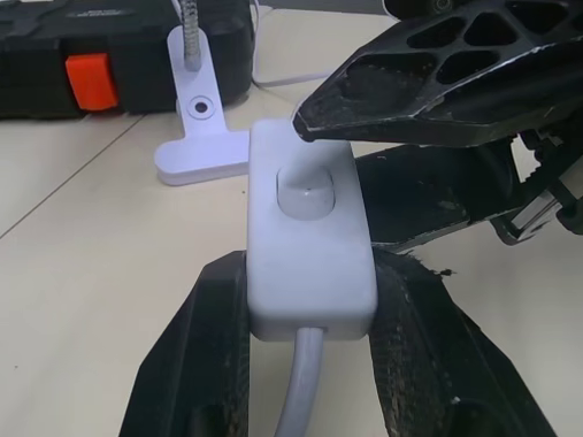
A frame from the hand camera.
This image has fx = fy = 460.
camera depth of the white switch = 8.9 cm
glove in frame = Nope
